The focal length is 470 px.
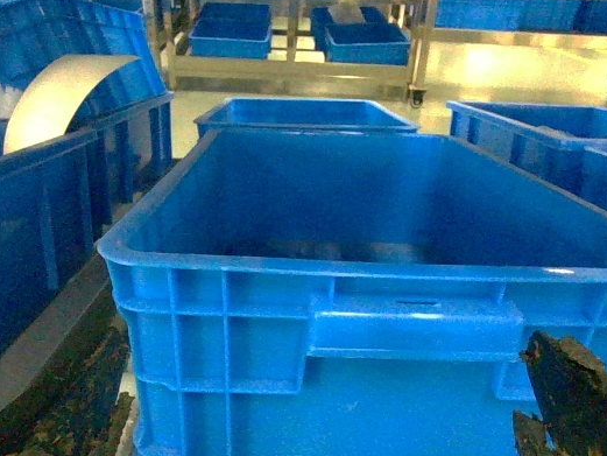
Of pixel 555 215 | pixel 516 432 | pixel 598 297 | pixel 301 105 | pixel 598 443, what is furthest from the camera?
pixel 301 105

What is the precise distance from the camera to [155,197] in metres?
0.32

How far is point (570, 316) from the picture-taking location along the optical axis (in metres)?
0.24

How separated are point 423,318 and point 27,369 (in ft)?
1.08

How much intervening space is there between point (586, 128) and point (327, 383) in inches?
42.10

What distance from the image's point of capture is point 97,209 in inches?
25.23

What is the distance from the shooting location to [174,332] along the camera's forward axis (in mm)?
232

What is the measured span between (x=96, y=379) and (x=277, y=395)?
7.46 inches

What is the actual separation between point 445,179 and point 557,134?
0.20m

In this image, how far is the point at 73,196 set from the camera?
54.9 cm

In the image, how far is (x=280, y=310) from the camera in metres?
0.23

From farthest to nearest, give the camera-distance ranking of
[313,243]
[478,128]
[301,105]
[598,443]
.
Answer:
1. [301,105]
2. [478,128]
3. [313,243]
4. [598,443]

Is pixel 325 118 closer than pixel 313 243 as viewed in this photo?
No

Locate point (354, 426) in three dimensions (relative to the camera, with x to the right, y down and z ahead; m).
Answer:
(0.030, 0.115, 0.270)

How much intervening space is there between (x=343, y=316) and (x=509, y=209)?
0.29m

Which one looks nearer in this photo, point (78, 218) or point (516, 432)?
point (516, 432)

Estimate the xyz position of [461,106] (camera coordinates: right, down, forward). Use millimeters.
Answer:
(319, -245, 965)

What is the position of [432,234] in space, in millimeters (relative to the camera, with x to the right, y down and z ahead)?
(176, 10, 647)

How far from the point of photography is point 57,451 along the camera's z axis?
0.07 meters

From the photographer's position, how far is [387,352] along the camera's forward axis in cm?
22.8

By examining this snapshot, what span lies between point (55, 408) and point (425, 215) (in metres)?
0.61

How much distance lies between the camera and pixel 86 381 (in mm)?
81
